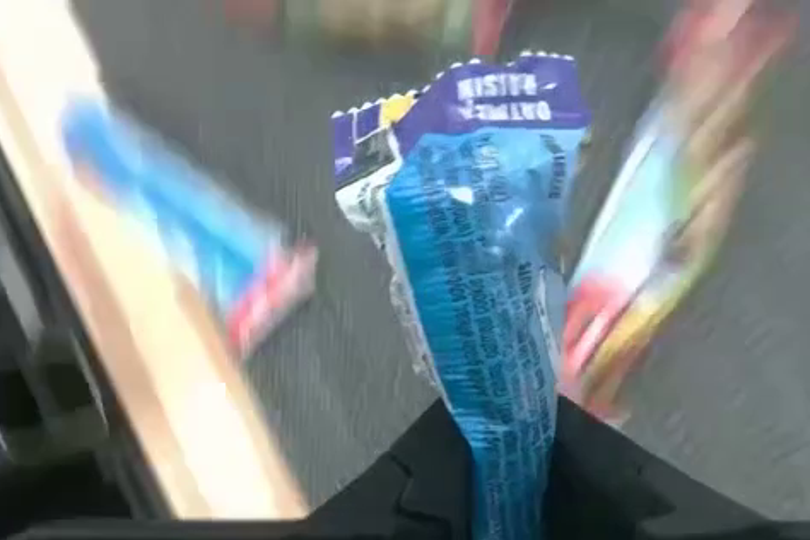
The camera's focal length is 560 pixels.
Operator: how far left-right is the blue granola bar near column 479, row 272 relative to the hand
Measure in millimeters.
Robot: 6 millimetres left.
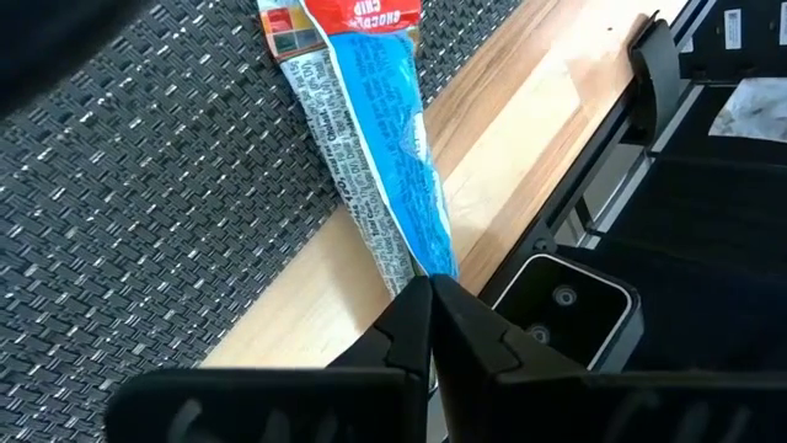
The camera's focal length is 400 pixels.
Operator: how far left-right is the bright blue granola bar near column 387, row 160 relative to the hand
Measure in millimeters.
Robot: 12 millimetres left.
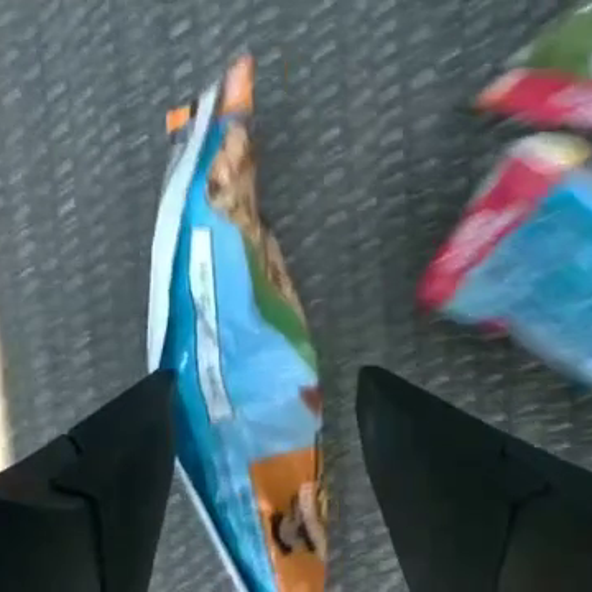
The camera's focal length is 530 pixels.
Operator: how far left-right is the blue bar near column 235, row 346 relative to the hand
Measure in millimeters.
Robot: 7 millimetres left.
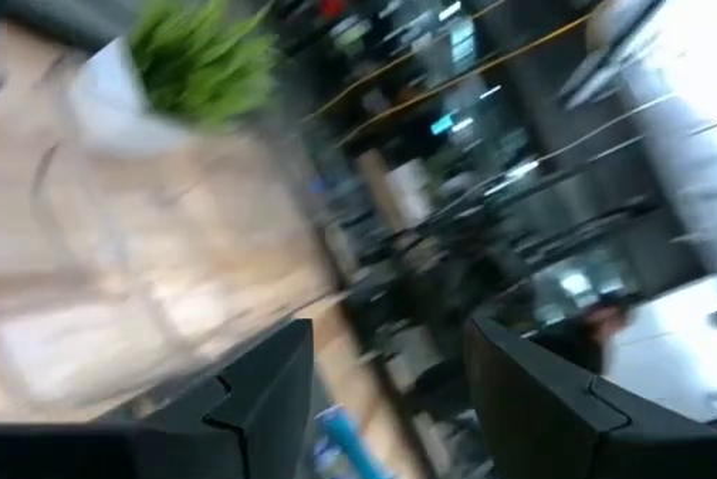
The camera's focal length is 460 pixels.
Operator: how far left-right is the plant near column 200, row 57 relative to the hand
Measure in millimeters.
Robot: 125 millimetres left.
